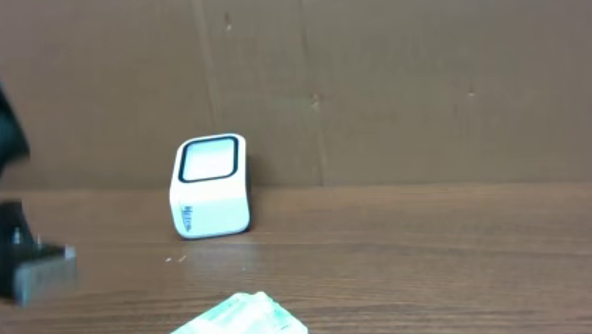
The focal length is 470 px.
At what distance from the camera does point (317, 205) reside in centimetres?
59.6

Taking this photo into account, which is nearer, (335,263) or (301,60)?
(335,263)

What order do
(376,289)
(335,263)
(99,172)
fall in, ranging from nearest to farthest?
(376,289) < (335,263) < (99,172)

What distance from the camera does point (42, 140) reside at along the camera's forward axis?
78.8cm

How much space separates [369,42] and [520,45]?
0.168m

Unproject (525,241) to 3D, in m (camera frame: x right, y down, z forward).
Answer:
(0.228, 0.074, 0.456)

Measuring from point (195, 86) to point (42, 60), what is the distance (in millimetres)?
257

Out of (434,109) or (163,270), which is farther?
(434,109)

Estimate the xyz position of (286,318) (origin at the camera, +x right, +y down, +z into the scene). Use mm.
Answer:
(-4, 72, 220)

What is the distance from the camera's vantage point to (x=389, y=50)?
566mm

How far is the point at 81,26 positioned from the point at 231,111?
0.806 ft

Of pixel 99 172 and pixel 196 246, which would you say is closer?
pixel 196 246

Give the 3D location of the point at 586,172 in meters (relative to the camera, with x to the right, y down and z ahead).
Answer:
(0.347, 0.006, 0.552)

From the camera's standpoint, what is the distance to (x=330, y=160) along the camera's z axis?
64.1 centimetres

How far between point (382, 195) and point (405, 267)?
168 millimetres

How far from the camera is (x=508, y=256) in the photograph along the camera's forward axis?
1.431 ft

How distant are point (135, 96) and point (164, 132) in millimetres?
65

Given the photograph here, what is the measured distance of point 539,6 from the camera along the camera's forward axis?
50.6cm

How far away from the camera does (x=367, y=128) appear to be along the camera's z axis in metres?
0.609

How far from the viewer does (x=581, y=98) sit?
1.724 feet

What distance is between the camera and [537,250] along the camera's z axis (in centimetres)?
43.8

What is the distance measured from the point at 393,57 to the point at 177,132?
12.84 inches

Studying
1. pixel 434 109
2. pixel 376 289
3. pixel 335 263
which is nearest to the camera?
pixel 376 289
